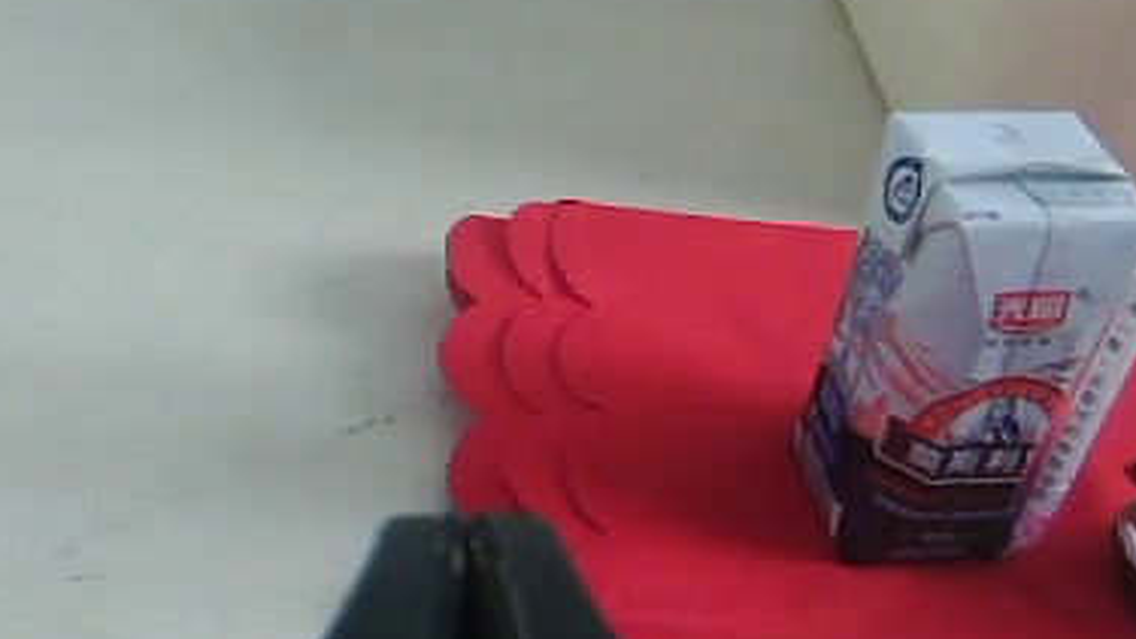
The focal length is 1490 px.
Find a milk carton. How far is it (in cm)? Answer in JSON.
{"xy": [1010, 255], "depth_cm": 29.3}
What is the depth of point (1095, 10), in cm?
42.6
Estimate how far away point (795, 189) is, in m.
0.496
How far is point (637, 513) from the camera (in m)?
0.356
